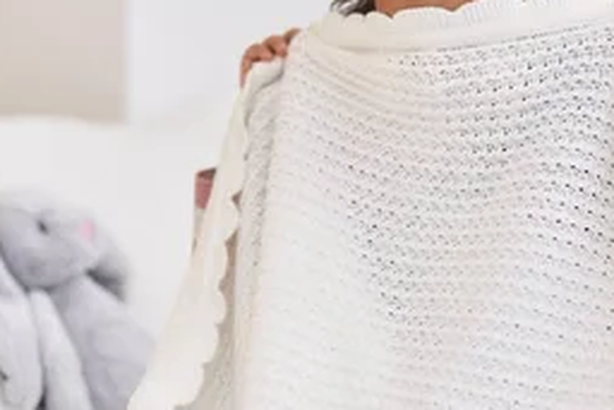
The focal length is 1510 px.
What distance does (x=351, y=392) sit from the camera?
1019mm

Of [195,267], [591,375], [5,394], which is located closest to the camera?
[591,375]

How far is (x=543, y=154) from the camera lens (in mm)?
1007

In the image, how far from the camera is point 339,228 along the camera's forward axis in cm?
108

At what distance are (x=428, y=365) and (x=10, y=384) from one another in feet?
2.00

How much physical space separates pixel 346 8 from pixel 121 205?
1.97 feet

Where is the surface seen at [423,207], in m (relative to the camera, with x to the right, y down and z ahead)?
(0.08, 0.00, 1.06)

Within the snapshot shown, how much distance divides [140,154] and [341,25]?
748 mm

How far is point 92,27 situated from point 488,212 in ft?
3.55

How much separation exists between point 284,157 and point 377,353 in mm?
170

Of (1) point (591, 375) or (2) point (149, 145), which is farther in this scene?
(2) point (149, 145)

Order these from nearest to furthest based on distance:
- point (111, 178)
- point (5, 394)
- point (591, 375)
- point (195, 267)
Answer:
point (591, 375), point (195, 267), point (5, 394), point (111, 178)

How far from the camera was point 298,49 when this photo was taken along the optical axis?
1.17 meters

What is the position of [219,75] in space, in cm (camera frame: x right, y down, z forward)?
(-12, -18, 213)

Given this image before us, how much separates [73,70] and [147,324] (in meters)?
0.49

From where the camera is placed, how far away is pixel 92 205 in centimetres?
173

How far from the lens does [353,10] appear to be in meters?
1.21

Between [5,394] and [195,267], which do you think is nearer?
[195,267]

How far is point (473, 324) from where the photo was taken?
3.25ft

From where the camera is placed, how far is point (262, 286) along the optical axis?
1.05 metres

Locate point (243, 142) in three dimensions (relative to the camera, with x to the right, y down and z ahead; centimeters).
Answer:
(-5, -5, 117)

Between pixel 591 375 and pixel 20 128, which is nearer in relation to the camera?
pixel 591 375

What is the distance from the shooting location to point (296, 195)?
3.56 feet
